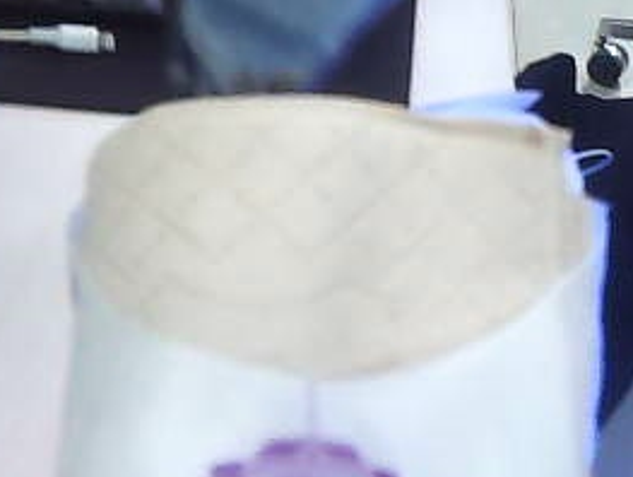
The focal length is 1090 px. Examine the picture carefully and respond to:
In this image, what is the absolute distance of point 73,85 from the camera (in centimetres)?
45.0

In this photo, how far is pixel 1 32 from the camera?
0.47 m

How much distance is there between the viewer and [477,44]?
486 mm

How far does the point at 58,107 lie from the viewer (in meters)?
0.44

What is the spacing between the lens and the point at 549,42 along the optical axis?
1.69m

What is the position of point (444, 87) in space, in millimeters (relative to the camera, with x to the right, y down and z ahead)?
(54, -64, 461)

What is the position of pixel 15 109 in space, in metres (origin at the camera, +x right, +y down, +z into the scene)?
(-0.116, -0.050, 0.440)

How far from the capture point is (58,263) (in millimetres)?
384

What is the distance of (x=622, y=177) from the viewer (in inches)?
41.14

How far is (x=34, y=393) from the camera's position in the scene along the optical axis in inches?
13.60

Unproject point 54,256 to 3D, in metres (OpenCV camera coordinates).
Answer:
(-0.088, 0.006, 0.386)

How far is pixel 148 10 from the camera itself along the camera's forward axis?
47.0 centimetres
